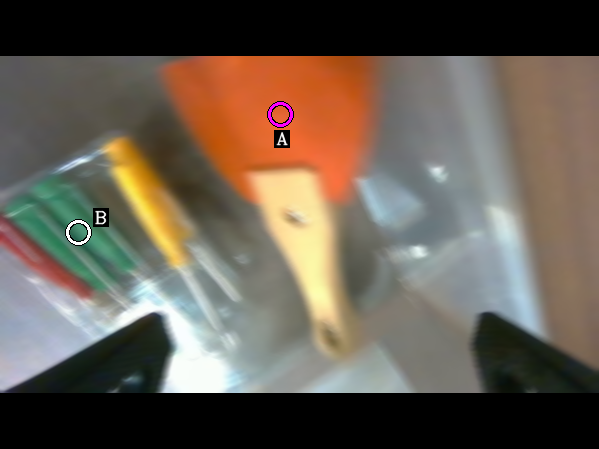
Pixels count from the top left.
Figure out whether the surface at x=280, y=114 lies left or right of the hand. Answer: Left
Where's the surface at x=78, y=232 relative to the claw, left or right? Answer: Left
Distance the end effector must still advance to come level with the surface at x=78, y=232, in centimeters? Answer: 7.3 centimeters
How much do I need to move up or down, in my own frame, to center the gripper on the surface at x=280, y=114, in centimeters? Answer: Up by 4.7 centimeters
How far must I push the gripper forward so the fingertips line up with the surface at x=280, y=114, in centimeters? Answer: 7.7 centimeters
